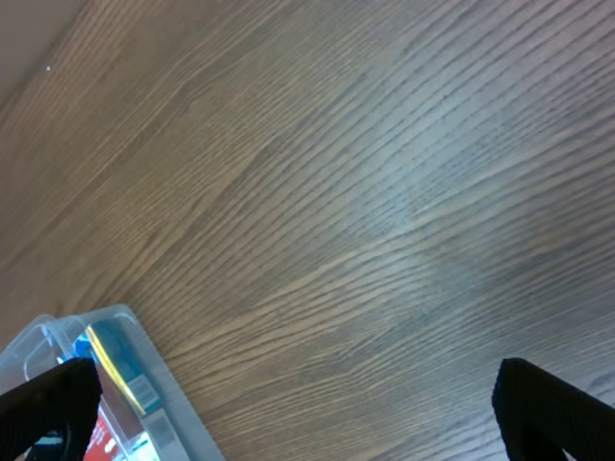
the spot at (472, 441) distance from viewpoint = 34.4 cm
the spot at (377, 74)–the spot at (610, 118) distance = 16.7 cm
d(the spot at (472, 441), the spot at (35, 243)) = 53.7 cm
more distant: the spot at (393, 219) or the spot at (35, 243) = The spot at (35, 243)
